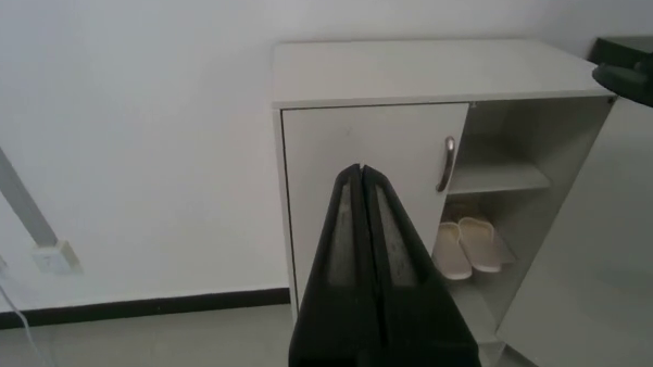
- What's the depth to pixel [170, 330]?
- 38.8 inches
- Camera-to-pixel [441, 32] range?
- 26.0 inches
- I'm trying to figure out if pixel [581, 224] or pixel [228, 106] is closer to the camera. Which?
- Pixel [581, 224]
